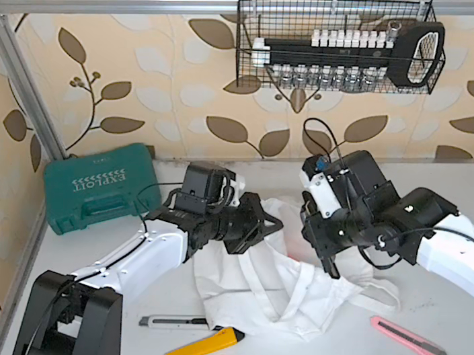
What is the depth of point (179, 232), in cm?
65.7
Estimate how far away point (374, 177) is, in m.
0.624
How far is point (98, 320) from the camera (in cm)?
48.7
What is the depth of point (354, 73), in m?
0.877
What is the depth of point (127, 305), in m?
0.556
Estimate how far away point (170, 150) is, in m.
1.243
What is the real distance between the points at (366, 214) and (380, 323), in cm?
41.4
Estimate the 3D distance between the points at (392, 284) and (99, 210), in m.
0.656
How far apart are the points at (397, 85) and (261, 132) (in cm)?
39.0
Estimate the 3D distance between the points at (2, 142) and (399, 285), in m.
0.852
